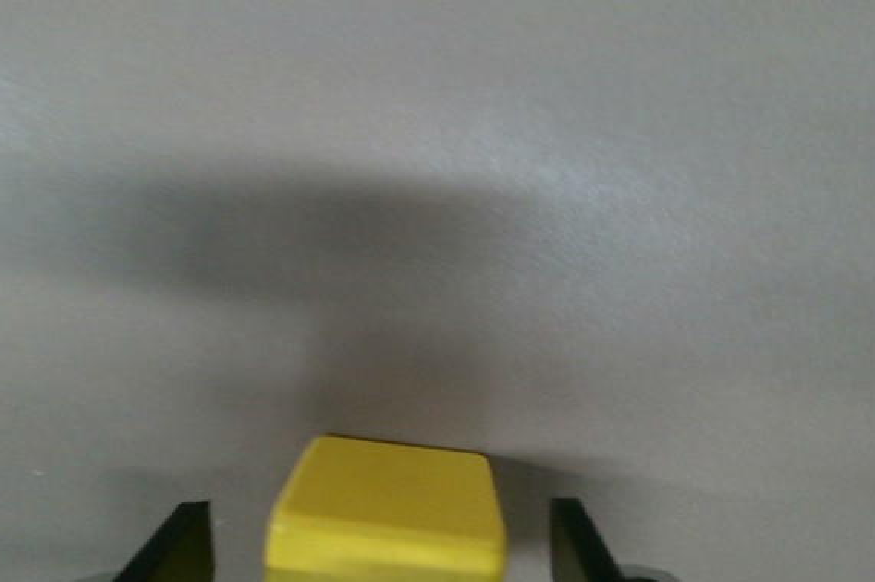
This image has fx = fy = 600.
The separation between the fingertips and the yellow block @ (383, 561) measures 42 mm.
